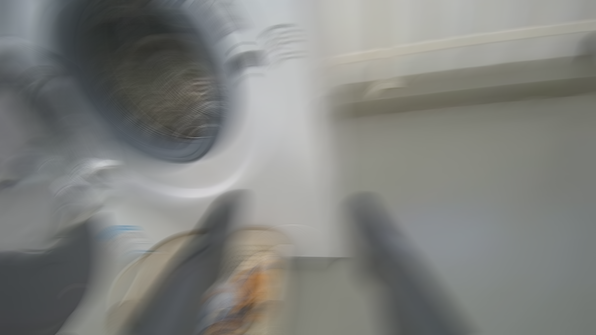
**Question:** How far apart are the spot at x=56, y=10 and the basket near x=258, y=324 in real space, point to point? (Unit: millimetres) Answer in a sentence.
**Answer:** The Euclidean distance from the spot at x=56, y=10 to the basket near x=258, y=324 measures 555 millimetres.

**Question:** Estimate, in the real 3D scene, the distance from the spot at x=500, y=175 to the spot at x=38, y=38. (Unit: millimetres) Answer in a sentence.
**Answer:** The direct distance between the spot at x=500, y=175 and the spot at x=38, y=38 works out to 1029 millimetres.

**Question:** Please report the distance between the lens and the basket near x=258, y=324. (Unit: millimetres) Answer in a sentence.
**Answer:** The camera sees the basket near x=258, y=324 at a depth of 401 millimetres.

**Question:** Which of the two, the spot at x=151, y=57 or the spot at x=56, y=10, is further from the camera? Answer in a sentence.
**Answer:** Comparing the spot at x=151, y=57 with the spot at x=56, y=10, the object at greater depth is the spot at x=151, y=57.

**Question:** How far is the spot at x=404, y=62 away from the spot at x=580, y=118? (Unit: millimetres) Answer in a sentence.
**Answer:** The distance of the spot at x=404, y=62 from the spot at x=580, y=118 is about 619 millimetres.

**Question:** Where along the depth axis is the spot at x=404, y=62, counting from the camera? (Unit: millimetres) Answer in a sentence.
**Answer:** The image puts the spot at x=404, y=62 at a depth of 1197 millimetres.

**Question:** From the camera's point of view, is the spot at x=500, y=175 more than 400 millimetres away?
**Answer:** yep

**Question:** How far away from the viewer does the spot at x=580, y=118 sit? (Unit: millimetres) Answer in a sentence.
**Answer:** Measured from the camera, the spot at x=580, y=118 is 871 millimetres away.

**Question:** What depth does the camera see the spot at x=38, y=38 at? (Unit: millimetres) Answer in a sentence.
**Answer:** The image puts the spot at x=38, y=38 at a depth of 403 millimetres.

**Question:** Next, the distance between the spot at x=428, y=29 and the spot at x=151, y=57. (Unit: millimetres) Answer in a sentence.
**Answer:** The 3D distance between the spot at x=428, y=29 and the spot at x=151, y=57 comes to 987 millimetres.

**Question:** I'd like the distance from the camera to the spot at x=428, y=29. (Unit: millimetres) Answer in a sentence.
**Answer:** Along the camera's viewing axis, the spot at x=428, y=29 is 1054 millimetres out.

